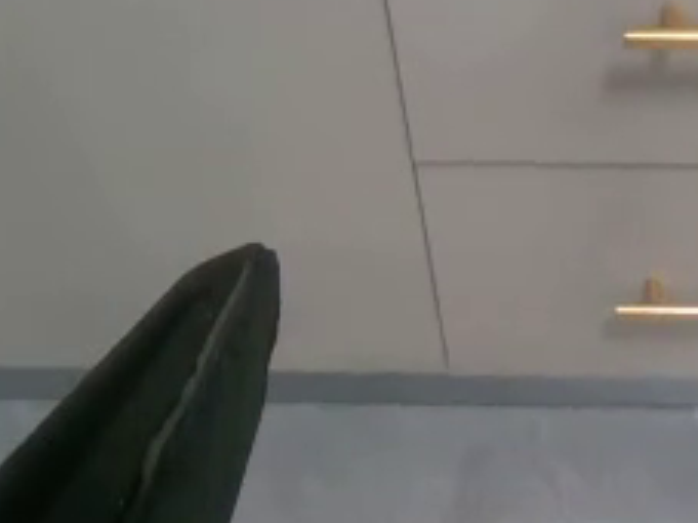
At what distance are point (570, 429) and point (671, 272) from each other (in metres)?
0.21

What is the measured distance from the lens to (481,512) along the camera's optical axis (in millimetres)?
809

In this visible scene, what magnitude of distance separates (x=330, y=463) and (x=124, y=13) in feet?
1.36

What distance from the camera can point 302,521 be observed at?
84.0cm

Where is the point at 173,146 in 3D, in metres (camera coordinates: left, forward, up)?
(0.104, 0.678, 0.072)

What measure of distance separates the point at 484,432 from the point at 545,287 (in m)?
0.19

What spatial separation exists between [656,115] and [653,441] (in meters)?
0.34

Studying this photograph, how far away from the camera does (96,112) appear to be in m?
0.67

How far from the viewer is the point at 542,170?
0.64 m

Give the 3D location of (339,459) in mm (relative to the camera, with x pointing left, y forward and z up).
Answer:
(5, 867, -167)

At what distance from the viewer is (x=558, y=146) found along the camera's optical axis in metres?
0.62

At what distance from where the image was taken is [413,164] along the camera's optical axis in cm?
65.4

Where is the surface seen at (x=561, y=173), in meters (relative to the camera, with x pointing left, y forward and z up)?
(-0.136, 0.638, 0.057)

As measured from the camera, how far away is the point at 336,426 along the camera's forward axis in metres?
0.89

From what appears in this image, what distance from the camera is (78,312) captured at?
2.700ft

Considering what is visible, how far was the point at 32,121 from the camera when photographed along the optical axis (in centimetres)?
68.3

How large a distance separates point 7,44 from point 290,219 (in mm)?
192

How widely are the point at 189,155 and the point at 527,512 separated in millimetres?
379
